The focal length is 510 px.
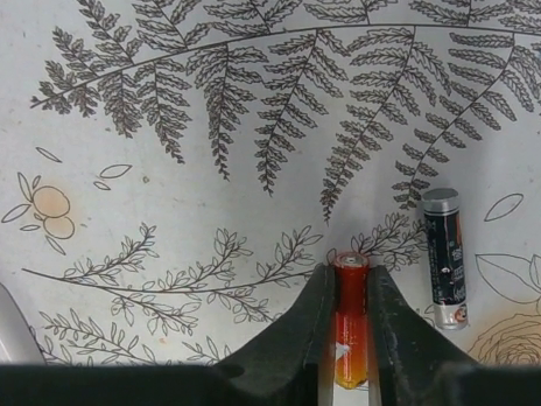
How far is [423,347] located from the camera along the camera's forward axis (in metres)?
0.082

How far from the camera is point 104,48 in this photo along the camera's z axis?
13.6 centimetres

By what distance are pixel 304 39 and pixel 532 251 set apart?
0.290 feet

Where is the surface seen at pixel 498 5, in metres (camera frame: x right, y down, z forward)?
(0.056, -0.049, 0.117)

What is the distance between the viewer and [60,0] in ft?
0.438

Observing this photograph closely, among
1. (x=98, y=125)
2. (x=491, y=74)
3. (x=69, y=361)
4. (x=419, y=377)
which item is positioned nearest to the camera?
(x=419, y=377)

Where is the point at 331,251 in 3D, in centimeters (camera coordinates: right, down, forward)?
(1.8, 1.4, 14.8)

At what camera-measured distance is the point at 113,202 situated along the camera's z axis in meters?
0.151

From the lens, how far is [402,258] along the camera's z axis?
0.145 meters

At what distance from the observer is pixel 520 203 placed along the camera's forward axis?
0.134 m

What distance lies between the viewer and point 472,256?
0.465 feet

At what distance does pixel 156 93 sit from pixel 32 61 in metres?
0.032

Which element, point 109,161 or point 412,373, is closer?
point 412,373

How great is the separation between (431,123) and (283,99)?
40 millimetres

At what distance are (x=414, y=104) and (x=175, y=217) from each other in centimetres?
7.4

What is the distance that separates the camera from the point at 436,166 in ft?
0.439

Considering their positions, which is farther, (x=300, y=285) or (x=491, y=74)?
(x=300, y=285)

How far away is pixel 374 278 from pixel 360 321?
0.022 m

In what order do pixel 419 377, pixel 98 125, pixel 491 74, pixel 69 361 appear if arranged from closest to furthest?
pixel 419 377, pixel 491 74, pixel 98 125, pixel 69 361

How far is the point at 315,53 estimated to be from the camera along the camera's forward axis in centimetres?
12.8

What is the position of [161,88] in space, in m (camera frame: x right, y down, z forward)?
(-0.027, -0.030, 0.137)

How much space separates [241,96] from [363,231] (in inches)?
1.98
